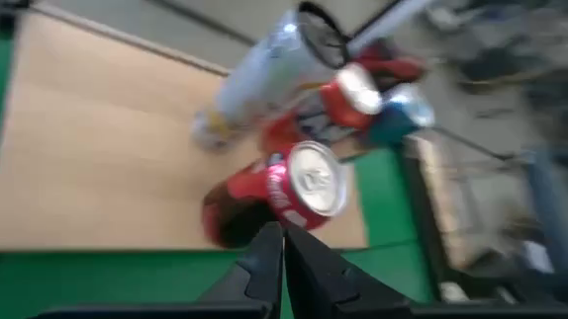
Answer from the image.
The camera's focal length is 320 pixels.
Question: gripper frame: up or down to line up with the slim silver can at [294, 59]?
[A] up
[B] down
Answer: [A]

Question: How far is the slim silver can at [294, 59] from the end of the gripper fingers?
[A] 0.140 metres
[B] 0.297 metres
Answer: [A]

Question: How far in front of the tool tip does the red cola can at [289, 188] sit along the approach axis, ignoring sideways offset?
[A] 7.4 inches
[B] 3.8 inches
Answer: [B]

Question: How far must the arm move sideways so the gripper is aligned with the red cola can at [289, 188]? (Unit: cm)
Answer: 1.2 centimetres right

